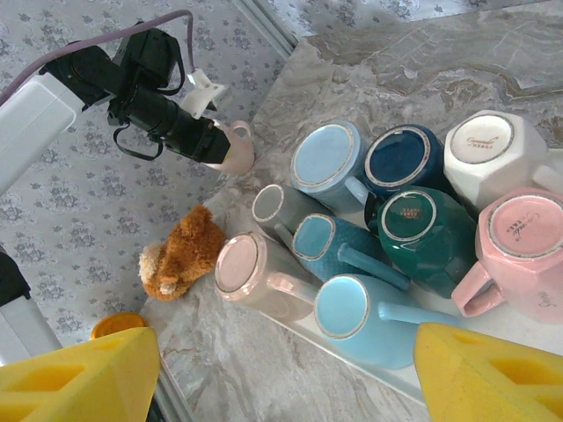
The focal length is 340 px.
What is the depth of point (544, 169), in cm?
26.2
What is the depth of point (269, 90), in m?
0.817
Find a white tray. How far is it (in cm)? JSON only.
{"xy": [503, 323], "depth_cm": 30.5}
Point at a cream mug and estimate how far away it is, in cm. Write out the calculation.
Position in the image: (259, 276)
Edge pixels: (256, 309), (279, 245)
Size in pixels = √((279 - 256)² + (309 - 245)²) = 68 px
True size ≈ 7.9 cm
Depth = focal length × true size / size in pixels = 340 × 7.9 / 68 = 39.5 cm
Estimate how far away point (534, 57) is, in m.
0.393
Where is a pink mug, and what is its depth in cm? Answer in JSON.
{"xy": [237, 163], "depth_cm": 63.2}
